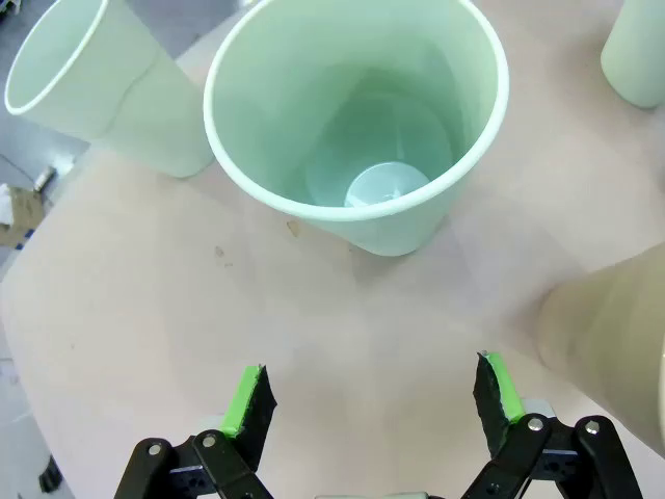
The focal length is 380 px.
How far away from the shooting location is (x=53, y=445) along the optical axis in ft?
0.949

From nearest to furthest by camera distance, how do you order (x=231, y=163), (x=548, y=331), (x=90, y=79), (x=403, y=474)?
(x=231, y=163), (x=90, y=79), (x=548, y=331), (x=403, y=474)

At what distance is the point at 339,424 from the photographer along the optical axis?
0.237m

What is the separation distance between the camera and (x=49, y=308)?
308 millimetres

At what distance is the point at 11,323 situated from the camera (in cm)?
32.3

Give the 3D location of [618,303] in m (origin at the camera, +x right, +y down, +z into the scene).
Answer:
(0.099, 0.016, 0.104)

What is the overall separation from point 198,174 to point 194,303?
4.05 inches

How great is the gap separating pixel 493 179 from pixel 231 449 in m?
0.226

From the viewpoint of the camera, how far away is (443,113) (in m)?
0.160

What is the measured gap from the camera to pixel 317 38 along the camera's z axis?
0.418ft

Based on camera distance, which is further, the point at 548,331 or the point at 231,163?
the point at 548,331

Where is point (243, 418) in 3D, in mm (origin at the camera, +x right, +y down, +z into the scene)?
(-27, 48, 103)

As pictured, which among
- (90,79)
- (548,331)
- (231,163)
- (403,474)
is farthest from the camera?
(403,474)

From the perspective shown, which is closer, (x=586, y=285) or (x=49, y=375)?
(x=586, y=285)

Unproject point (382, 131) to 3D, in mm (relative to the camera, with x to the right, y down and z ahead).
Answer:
(27, -71, 204)

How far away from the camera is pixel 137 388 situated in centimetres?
27.3

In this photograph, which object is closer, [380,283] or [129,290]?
[380,283]

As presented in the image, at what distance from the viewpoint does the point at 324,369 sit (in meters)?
0.244

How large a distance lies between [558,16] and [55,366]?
58.4cm

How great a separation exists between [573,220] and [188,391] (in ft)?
1.006

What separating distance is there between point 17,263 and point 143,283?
0.731 ft

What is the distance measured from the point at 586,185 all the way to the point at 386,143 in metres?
0.148

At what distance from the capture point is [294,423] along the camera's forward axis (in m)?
0.243
